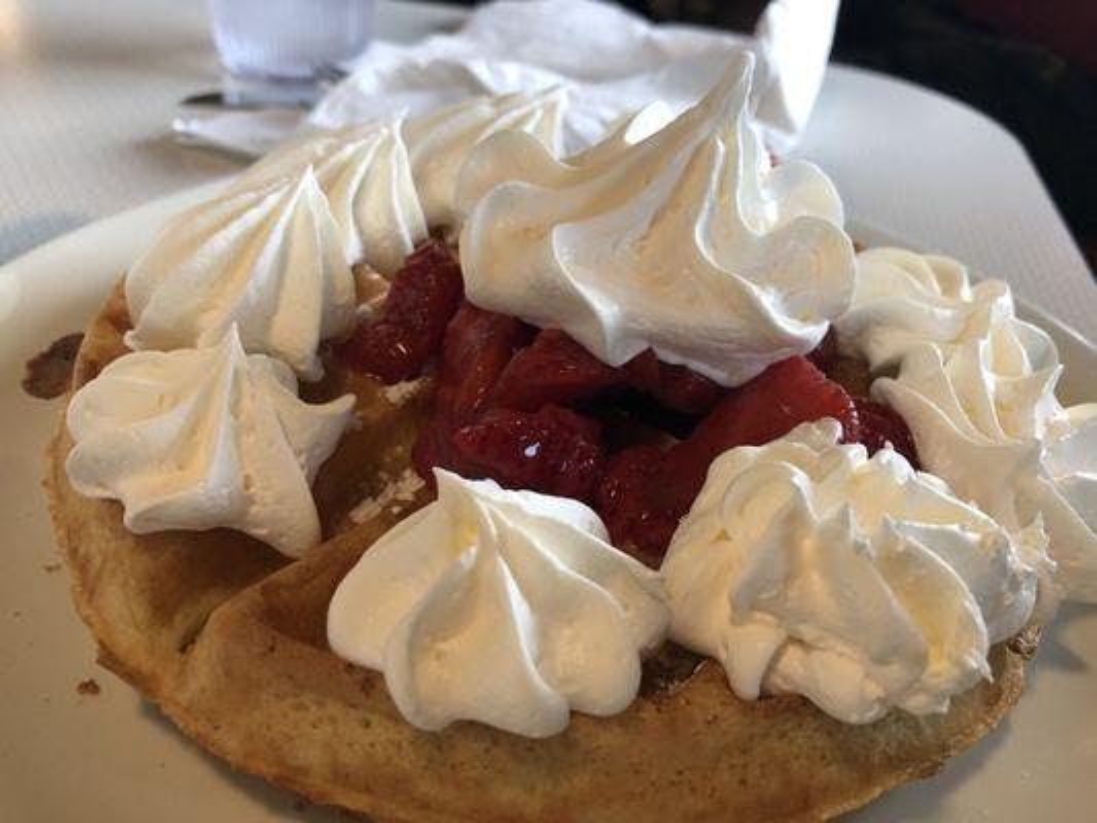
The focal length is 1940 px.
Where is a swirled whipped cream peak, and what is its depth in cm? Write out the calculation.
Location: (667, 241)
Endpoints: (462, 233), (853, 254)
Size in pixels = √((853 - 462)² + (254 - 233)²) = 392 px
True size ≈ 5.8 cm
Depth = focal length · true size / size in pixels = 1940 · 5.8 / 392 = 28.7 cm
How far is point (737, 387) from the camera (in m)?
0.29
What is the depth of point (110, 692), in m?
0.28
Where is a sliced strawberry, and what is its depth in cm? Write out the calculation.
Location: (711, 441)
Endpoints: (608, 521), (824, 377)
Size in pixels = √((824 - 608)² + (521 - 377)²) = 260 px
True size ≈ 3.8 cm
Depth = focal length · true size / size in pixels = 1940 · 3.8 / 260 = 28.4 cm
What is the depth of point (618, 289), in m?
0.28
